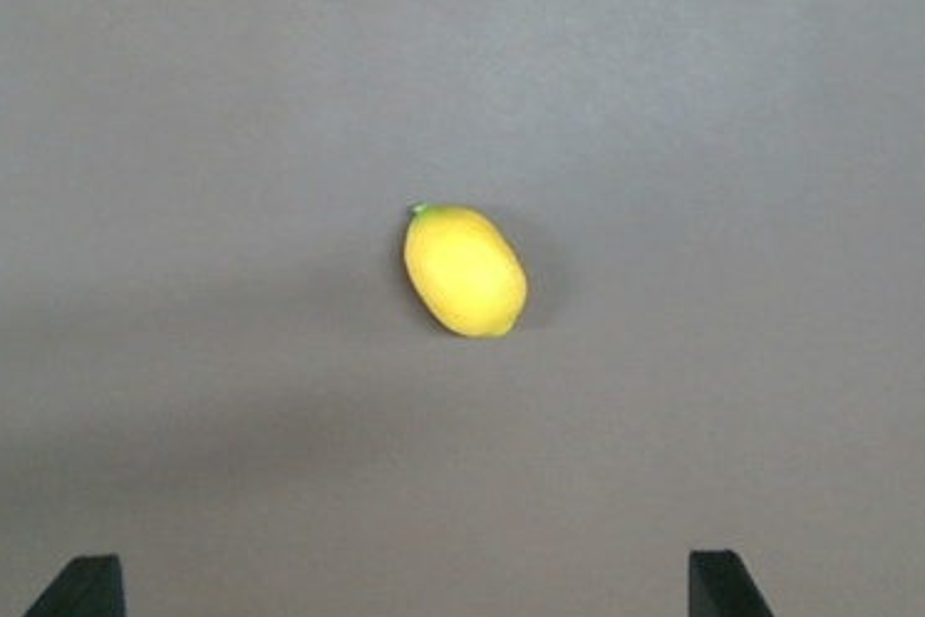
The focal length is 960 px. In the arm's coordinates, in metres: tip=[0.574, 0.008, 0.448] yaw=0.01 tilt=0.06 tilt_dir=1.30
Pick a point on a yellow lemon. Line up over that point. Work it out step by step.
Yellow lemon: at (462, 268)
Going straight down, the gripper lands at: (436, 280)
Error right in the picture ~ 0.015 m
Error up in the picture ~ 0.008 m
Picture right, in the arm's axes = (cos(yaw), sin(yaw)) = (cos(0.01), sin(0.01)) = (1.000, 0.010)
Picture up, in the arm's axes = (-sin(yaw), cos(yaw)) = (-0.010, 1.000)
Move = error right * picture right + error up * picture up = 0.015 * (1.000, 0.010) + 0.008 * (-0.010, 1.000) = (0.015, 0.008) m
Target = tip + move = (0.574, 0.008) + (0.015, 0.008) = (0.589, 0.016) m
Distance to move = sqrt(0.015**2 + 0.008**2) = 0.017 m
Lined up already (within 0.02 m)? 0.017 < 0.02, so yes
